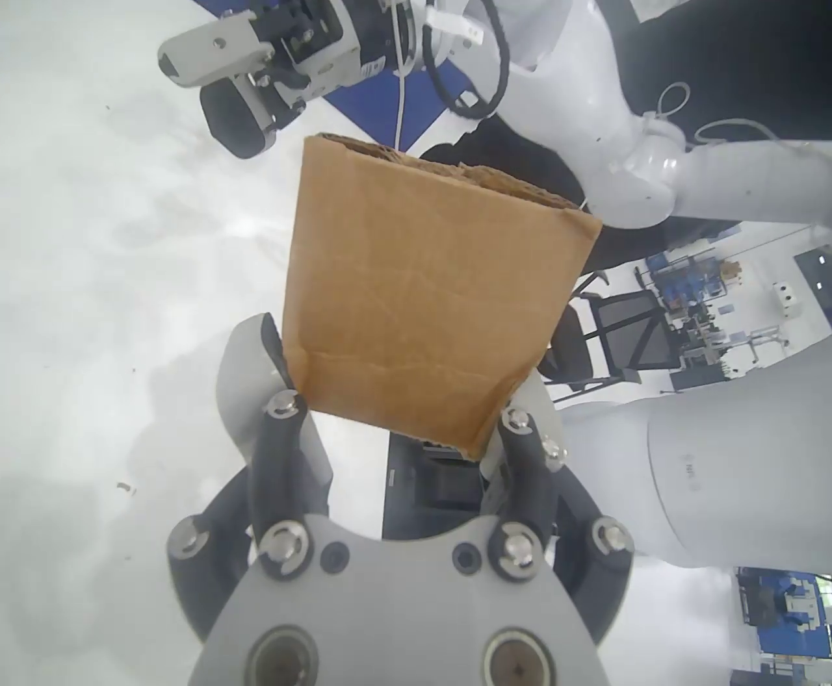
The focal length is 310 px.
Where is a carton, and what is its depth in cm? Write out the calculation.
Pixel: (428, 293)
Endpoints: (290, 253), (550, 337)
Apparent size = sqrt((550 - 290)**2 + (337 - 253)**2) = 273 px
True size ~ 7.7 cm
Depth = focal length * true size / apparent size = 310 * 7.7 / 273 = 8.7 cm
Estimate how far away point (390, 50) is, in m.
0.202
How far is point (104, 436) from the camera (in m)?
0.191
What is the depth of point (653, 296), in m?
1.662
